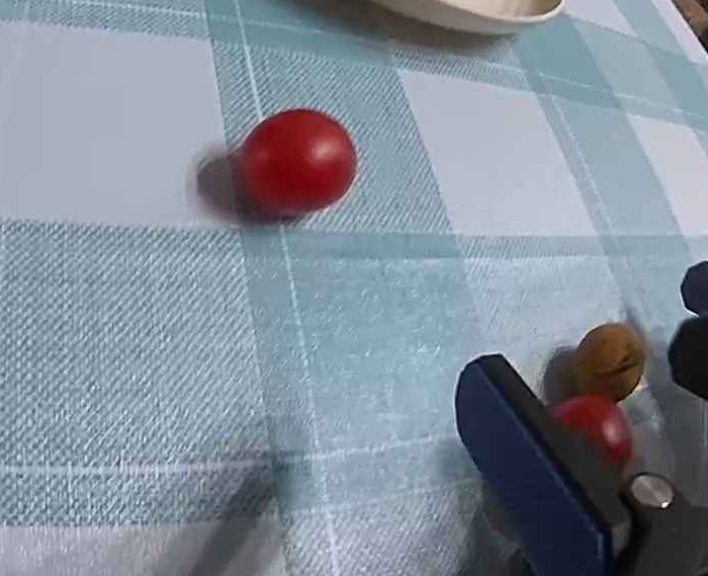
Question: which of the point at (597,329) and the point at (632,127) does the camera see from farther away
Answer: the point at (632,127)

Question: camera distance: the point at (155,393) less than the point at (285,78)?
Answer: yep

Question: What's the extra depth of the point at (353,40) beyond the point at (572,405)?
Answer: 6.6 cm

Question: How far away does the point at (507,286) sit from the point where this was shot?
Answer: 24.2 cm

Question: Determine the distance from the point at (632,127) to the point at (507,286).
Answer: 18.5 cm

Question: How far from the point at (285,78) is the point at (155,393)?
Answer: 13.7 cm

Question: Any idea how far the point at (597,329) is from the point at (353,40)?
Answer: 16.3 cm

